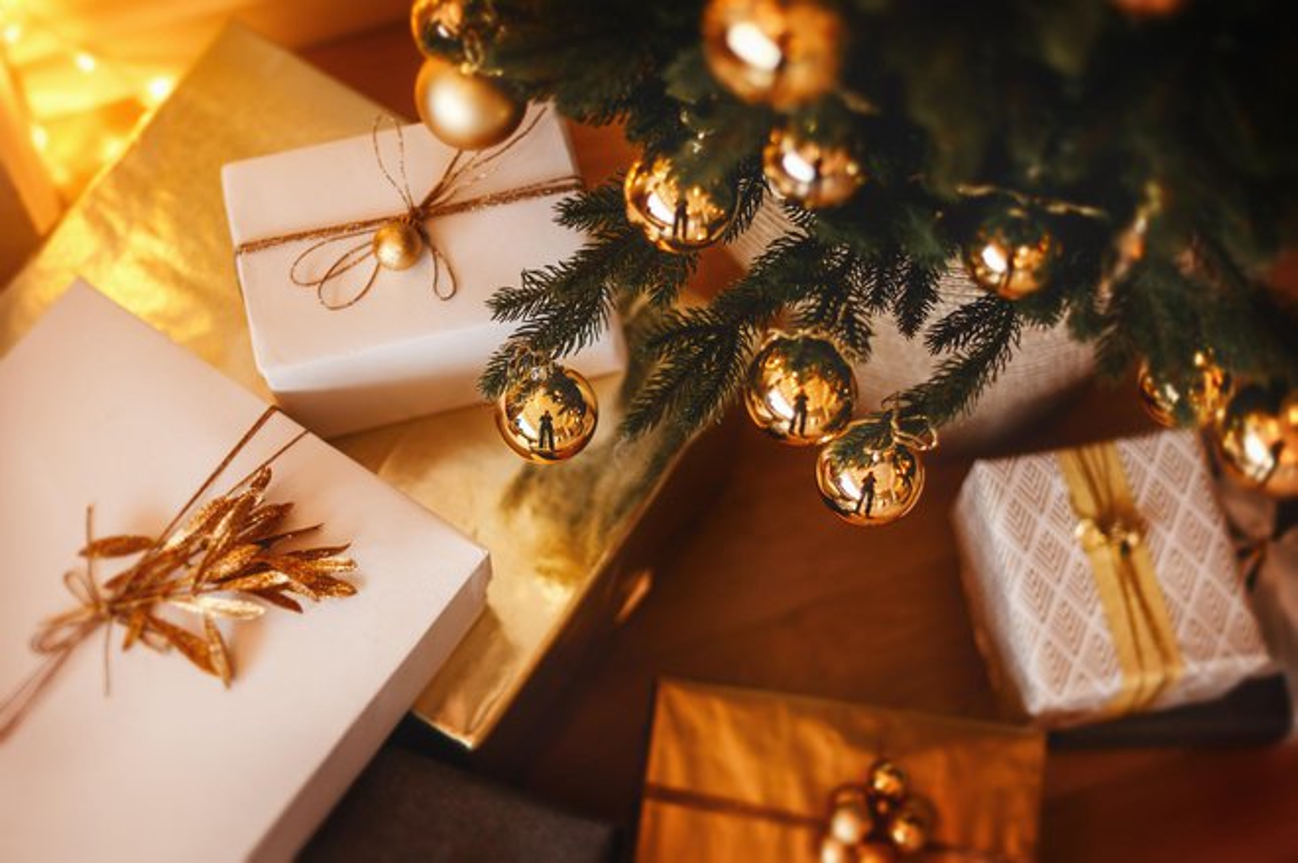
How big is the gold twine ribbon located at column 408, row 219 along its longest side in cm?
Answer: The physical length of the gold twine ribbon located at column 408, row 219 comes to roughly 19.6 centimetres.
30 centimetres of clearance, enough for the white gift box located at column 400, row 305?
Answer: yes
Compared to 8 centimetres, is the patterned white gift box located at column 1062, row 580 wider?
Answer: yes
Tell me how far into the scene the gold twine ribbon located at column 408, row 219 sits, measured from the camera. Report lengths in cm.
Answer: From the viewpoint of this photo, the gold twine ribbon located at column 408, row 219 is 88.9 centimetres away.
